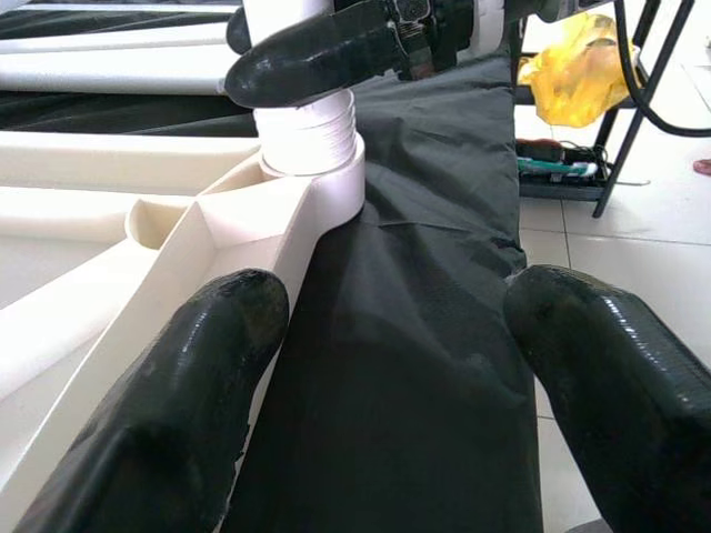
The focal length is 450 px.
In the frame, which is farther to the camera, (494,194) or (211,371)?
(494,194)

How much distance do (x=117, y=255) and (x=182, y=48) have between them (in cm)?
24.4

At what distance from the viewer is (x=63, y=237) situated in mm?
219

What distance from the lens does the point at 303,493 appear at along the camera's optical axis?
0.147 meters

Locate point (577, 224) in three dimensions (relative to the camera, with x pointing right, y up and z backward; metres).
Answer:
(0.500, 0.095, -1.027)

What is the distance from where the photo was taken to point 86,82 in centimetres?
33.4

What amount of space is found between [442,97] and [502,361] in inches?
8.81

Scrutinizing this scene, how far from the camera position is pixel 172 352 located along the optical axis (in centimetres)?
6.5

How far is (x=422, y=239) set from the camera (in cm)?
23.2

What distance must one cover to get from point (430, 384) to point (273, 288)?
0.325ft

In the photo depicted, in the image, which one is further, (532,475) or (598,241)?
(598,241)

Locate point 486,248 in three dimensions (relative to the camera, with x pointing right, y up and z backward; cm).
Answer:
(6.3, 0.9, -22.2)

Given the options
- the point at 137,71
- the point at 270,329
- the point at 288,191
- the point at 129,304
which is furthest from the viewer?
the point at 137,71

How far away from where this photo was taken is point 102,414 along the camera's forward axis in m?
0.058

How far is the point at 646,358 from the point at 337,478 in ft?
0.377

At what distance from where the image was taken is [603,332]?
6.9 cm

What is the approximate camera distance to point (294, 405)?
6.65 inches

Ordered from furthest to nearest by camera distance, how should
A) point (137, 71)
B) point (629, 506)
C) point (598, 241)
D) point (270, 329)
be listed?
point (598, 241) → point (137, 71) → point (270, 329) → point (629, 506)

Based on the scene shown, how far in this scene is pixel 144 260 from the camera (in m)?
0.179

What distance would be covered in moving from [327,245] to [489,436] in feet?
0.381

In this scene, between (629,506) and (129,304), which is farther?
(129,304)

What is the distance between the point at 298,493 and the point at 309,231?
0.111 metres

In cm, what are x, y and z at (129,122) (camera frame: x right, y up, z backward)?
(-16.1, 10.1, -31.6)
